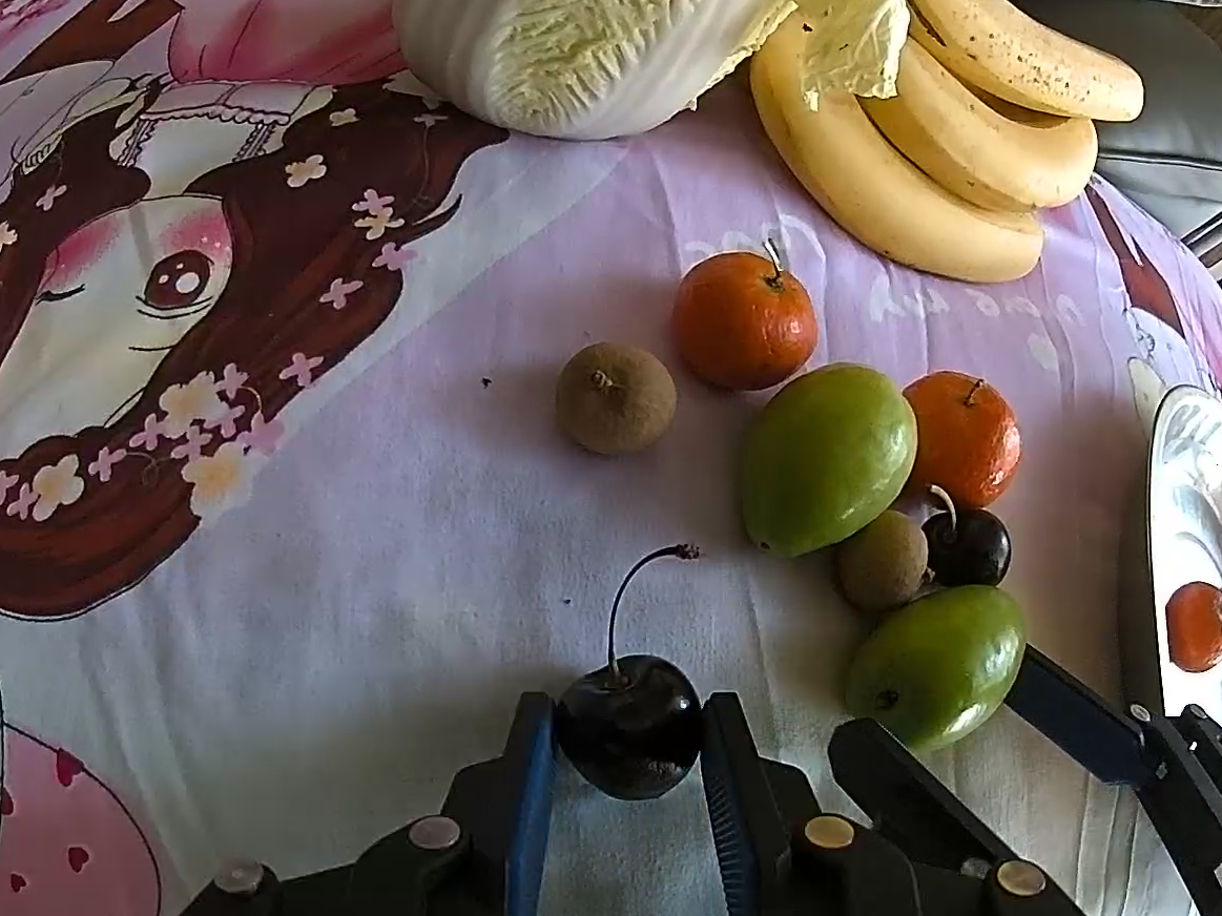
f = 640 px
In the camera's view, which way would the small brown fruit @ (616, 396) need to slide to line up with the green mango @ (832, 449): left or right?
right
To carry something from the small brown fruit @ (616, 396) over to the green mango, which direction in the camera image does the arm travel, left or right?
right
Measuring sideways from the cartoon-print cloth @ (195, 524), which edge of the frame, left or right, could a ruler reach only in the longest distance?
right
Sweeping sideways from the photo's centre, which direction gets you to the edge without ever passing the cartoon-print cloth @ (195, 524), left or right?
right
